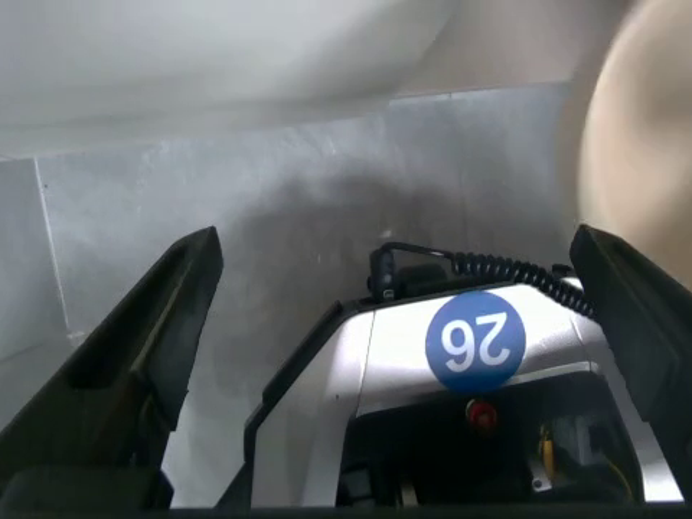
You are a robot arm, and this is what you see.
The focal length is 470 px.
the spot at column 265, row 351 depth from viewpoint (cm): 66.3
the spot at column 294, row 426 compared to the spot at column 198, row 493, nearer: spot at column 294, row 426
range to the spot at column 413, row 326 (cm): 42.6
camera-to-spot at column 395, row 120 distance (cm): 64.9
